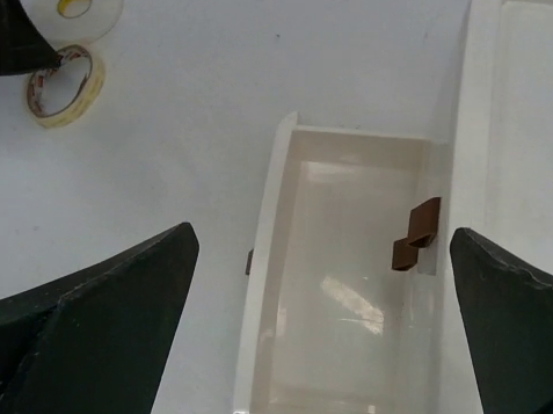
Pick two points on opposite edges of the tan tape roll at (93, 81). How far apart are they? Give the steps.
Real size ≈ 9.5 cm
Opposite edges: (34, 115), (98, 56)
Apparent size = √((98 − 34)² + (115 − 56)²) = 87 px
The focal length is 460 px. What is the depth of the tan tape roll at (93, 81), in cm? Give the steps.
Distance from the camera = focal length × real size / apparent size = 460 × 9.5 / 87 = 50.2 cm
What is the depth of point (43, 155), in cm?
48.6
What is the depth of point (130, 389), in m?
0.104
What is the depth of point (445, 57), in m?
0.517
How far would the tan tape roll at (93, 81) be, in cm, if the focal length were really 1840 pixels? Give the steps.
Distance from the camera = focal length × real size / apparent size = 1840 × 9.5 / 87 = 200.9 cm
